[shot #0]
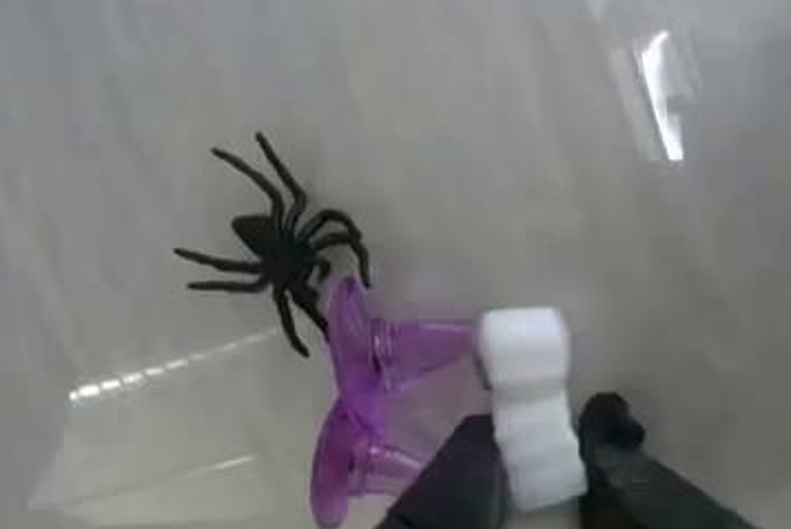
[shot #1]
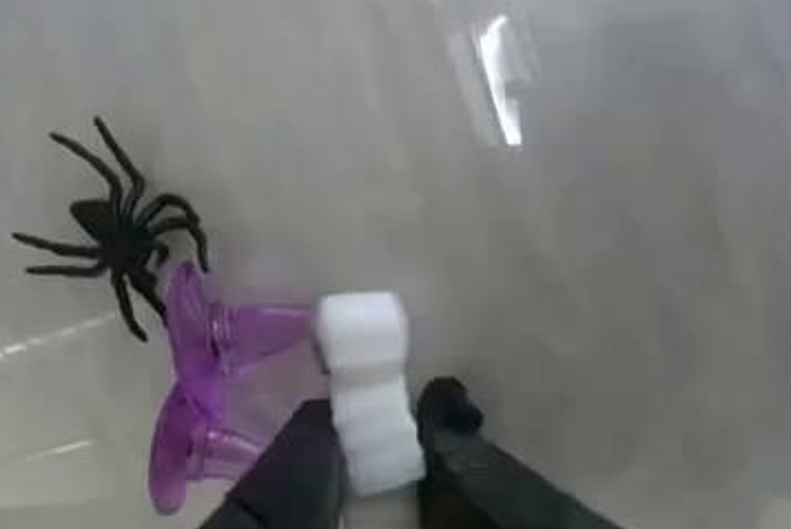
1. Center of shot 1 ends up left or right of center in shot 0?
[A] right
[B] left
[A] right
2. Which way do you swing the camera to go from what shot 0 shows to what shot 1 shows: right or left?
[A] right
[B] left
[A] right
